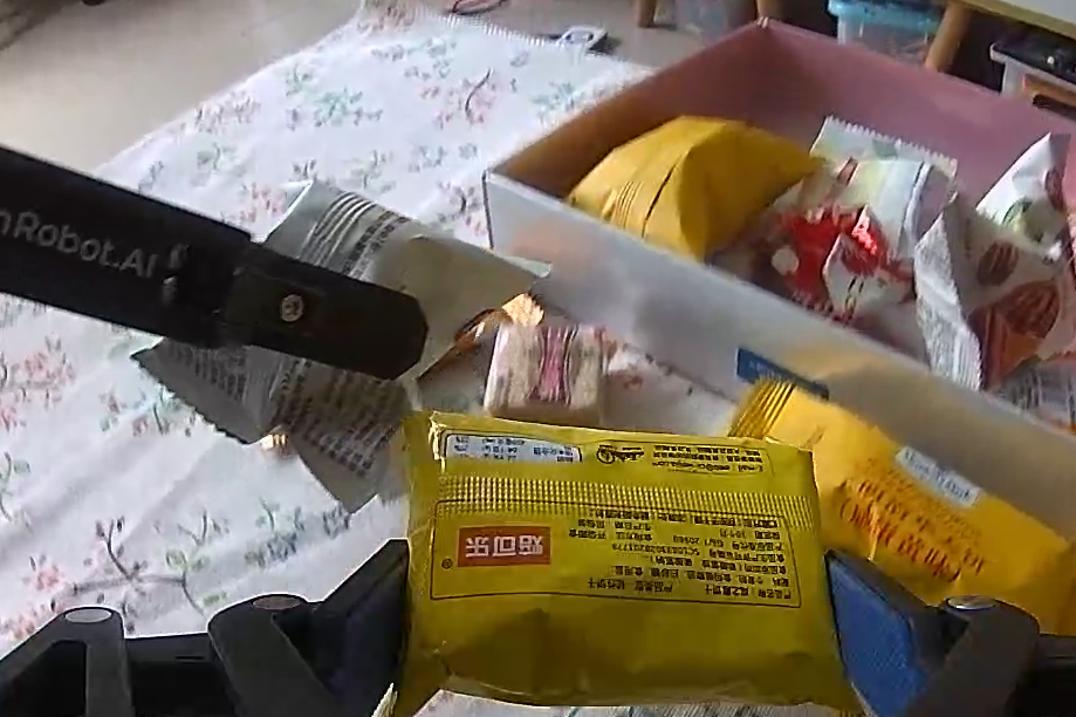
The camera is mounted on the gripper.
Operator: Suppose the image is cut in two down the middle and only the right piece is saved. Is the part of the floral cloth near <114, 506> in the saved piece?
Robot: No
Operator: Imagine arms parked at each side of the frame. Which arm, right or left, would need to stretch more to reach the floral cloth near <114, 506>?
Robot: Right
